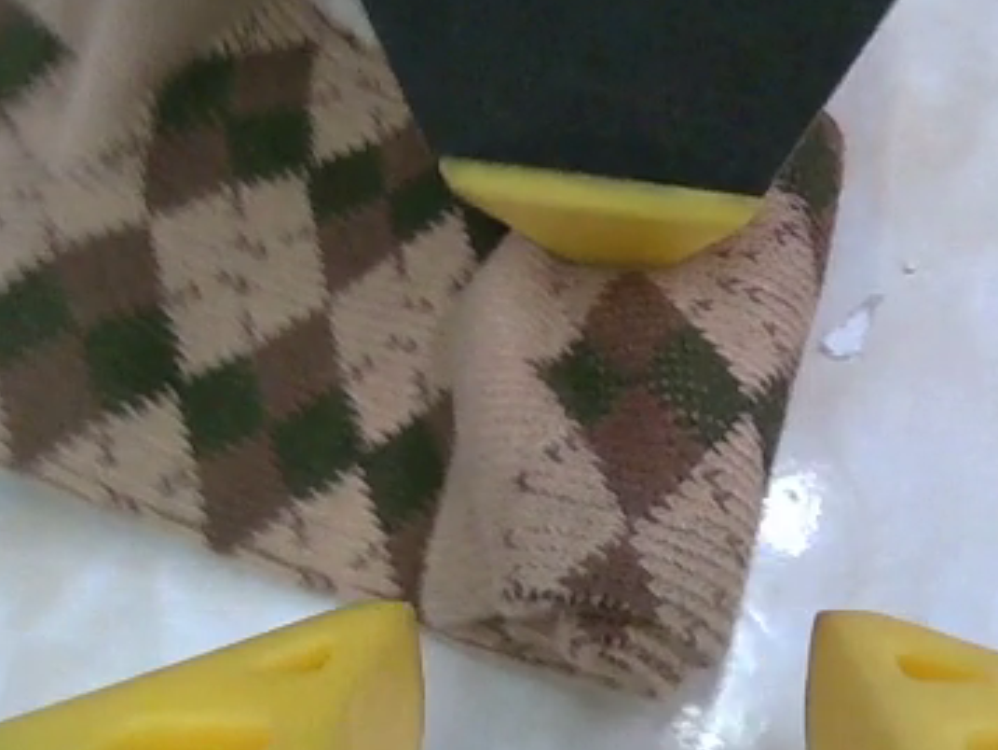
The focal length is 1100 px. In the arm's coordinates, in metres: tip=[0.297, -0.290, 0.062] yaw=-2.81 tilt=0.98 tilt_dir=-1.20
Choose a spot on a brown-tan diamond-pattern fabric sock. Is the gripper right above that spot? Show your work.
Brown-tan diamond-pattern fabric sock: pixel (102, 225)
Where the gripper would land: (639, 736)
Error right in the image ≈ -0.073 m
Error up in the image ≈ 0.063 m
Image right, in the arm's axes = (cos(yaw), sin(yaw)) = (cos(-2.81), sin(-2.81)) = (-0.946, -0.326)
Image up, in the arm's axes = (-sin(yaw), cos(yaw)) = (0.326, -0.946)
Move = error right * image right + error up * image up = -0.073 * (-0.946, -0.326) + 0.063 * (0.326, -0.946) = (0.090, -0.036) m
New position = tip + move = (0.297, -0.290) + (0.090, -0.036) = (0.387, -0.326) m
Length of the move = sqrt(0.090^2 + (-0.036)^2) = 0.097 m
Lined up (within 0.02 m)? 0.097 >= 0.02, so no
